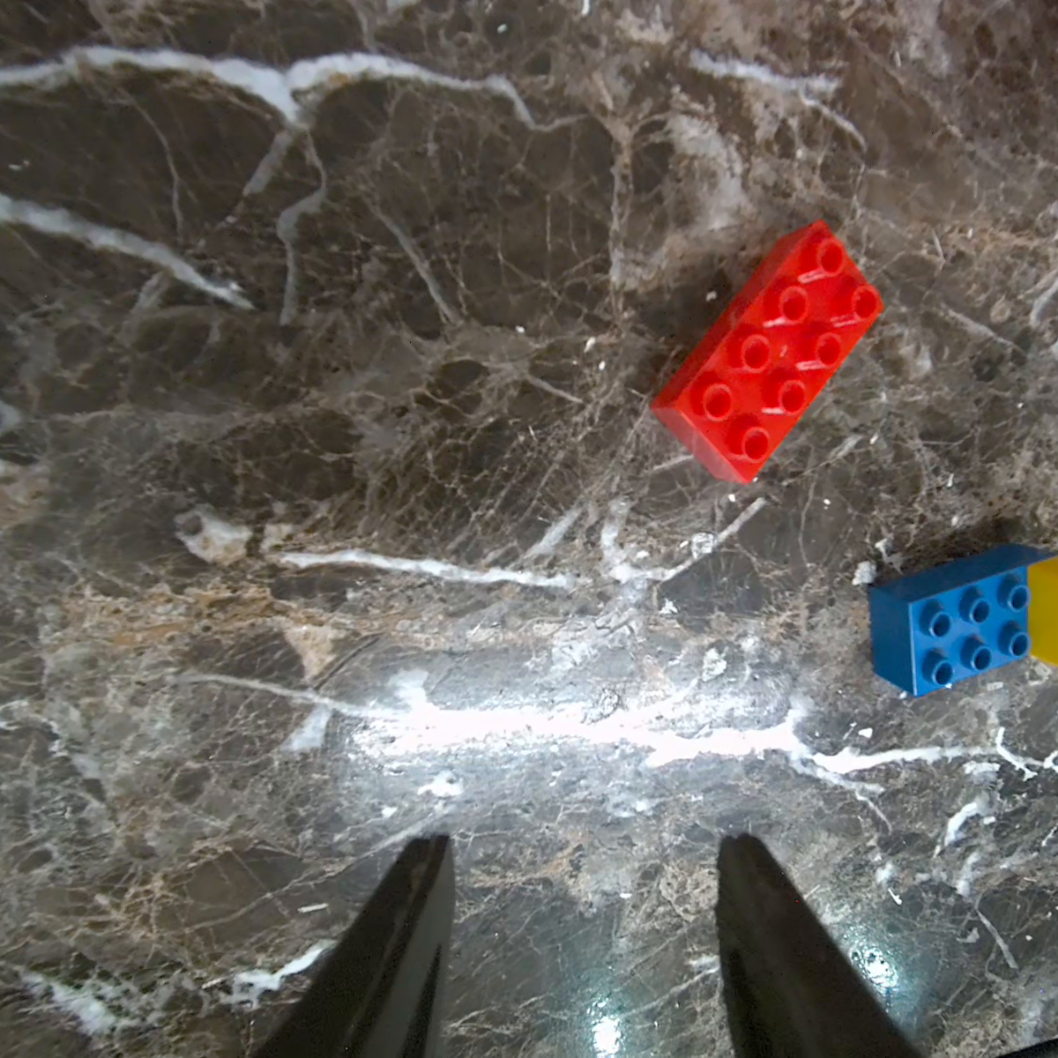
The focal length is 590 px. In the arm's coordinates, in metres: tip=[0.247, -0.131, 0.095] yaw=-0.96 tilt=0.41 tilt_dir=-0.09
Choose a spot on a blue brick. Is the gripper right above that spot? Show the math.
Blue brick: pixel (951, 614)
Spot straight below the gripper: (504, 661)
Offset right in the picture ≈ 0.144 m
Offset up in the picture ≈ 0.008 m
Picture right, in the arm's axes = (cos(yaw), sin(yaw)) = (cos(-0.96), sin(-0.96)) = (0.574, -0.819)
Picture up, in the arm's axes = (-sin(yaw), cos(yaw)) = (0.819, 0.574)
Move = offset right * picture right + offset up * picture up = 0.144 * (0.574, -0.819) + 0.008 * (0.819, 0.574) = (0.089, -0.113) m
Goal = tip + move = (0.247, -0.131) + (0.089, -0.113) = (0.336, -0.244) m
Length of the move = sqrt(0.089^2 + (-0.113)^2) = 0.144 m
Lined up (within 0.02 m)? 0.144 >= 0.02, so no
